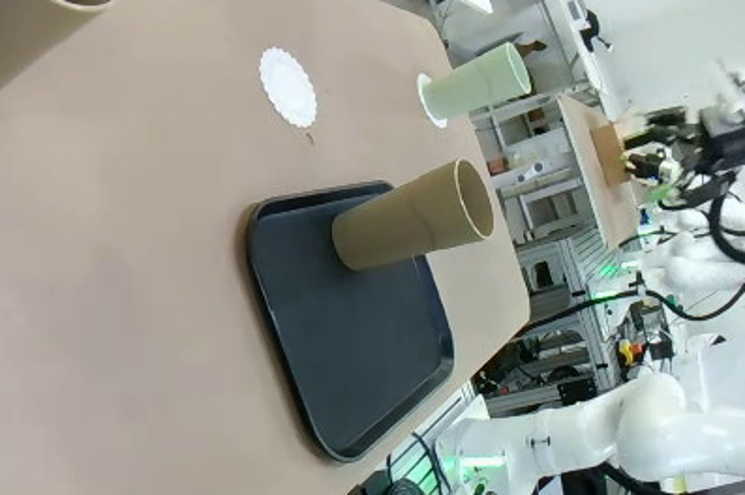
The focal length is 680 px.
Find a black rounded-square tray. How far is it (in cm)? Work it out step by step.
Location: (361, 338)
Edge pixels: (312, 193), (393, 423)
Span in the image = sqrt((393 - 312)^2 + (423 - 193)^2) = 244 px
Actual span ≈ 26.3 cm
Distance from the camera = focal length * actual span / span in the image = 680 * 26.3 / 244 = 73.3 cm
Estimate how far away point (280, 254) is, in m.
0.64
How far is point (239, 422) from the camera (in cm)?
54.8
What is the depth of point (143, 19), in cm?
54.0
